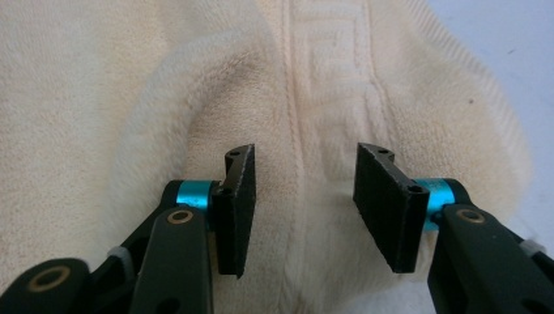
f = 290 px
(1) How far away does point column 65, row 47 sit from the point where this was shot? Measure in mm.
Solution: Its depth is about 164 mm.
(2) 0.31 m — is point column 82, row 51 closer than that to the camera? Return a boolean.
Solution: True
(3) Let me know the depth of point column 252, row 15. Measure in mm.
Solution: 140 mm.
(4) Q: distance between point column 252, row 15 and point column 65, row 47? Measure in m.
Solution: That's roughly 0.114 m.
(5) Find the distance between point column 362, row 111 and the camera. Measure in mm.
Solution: Its depth is about 120 mm.
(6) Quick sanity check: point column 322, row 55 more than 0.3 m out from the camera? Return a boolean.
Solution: False
